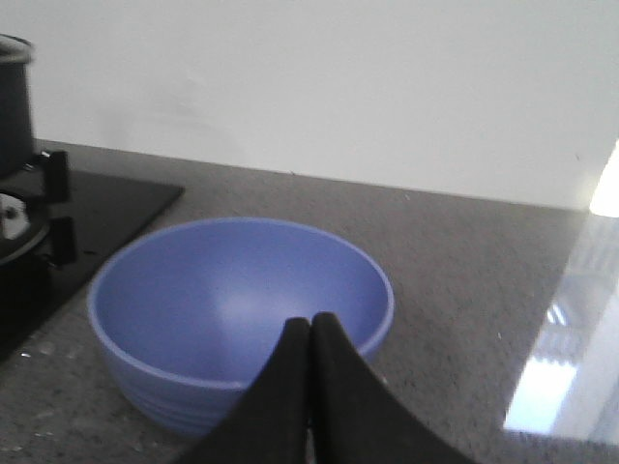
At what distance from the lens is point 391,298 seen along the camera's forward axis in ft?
0.785

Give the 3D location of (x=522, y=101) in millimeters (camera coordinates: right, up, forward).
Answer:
(242, 140, 552)

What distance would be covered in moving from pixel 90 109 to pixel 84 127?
0.026m

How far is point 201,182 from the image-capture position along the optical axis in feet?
1.784

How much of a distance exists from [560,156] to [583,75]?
9.3 cm

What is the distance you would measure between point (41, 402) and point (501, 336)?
29.1 centimetres

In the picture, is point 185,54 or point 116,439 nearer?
point 116,439

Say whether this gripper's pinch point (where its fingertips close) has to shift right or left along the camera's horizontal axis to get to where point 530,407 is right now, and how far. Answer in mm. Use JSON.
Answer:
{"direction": "right", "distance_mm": 127}

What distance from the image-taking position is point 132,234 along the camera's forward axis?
0.415 m

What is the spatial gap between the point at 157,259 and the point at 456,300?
233 mm

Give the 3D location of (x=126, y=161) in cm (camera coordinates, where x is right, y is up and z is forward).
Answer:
(-22.8, 7.3, 58.1)

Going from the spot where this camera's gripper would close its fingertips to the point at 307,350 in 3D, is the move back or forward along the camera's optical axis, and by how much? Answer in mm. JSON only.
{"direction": "back", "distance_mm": 23}

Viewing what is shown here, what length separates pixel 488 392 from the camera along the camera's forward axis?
0.288 m

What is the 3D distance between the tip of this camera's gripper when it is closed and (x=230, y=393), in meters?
0.075

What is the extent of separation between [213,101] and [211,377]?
0.403 metres

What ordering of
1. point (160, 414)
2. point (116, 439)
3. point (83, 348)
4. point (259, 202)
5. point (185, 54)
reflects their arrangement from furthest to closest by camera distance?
point (185, 54)
point (259, 202)
point (83, 348)
point (116, 439)
point (160, 414)

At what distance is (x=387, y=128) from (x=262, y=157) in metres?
0.162

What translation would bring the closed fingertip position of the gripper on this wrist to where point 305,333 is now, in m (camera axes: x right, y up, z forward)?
(-0.002, 0.008, -0.015)

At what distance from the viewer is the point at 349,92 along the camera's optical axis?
565mm

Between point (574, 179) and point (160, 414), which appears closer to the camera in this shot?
point (160, 414)

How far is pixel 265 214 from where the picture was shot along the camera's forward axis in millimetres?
488

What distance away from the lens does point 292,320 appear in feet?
0.365

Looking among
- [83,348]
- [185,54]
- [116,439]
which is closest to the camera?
[116,439]

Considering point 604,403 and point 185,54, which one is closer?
point 604,403

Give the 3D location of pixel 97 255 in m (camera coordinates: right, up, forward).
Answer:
(-0.172, -0.027, 0.380)

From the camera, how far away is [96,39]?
56.6 cm

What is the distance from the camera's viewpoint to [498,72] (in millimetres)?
542
